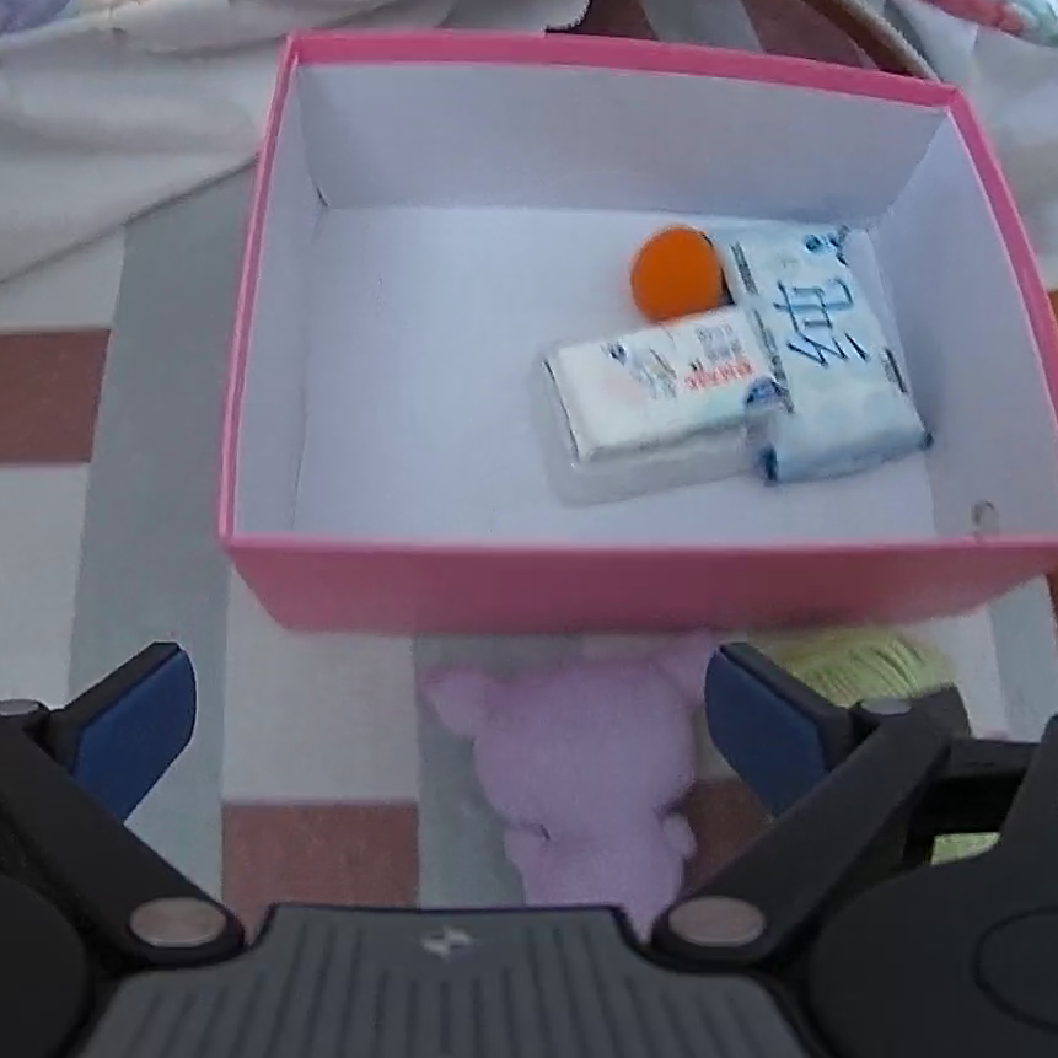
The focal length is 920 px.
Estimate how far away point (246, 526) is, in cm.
26.6
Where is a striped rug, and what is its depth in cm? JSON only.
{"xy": [26, 544], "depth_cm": 35.2}
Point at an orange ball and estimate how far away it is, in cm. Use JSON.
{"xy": [675, 274], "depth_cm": 36.8}
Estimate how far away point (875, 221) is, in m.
0.410
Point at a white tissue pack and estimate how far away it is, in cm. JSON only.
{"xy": [661, 397], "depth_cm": 32.2}
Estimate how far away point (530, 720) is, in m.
0.296
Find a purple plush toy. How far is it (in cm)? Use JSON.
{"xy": [591, 777], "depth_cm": 28.4}
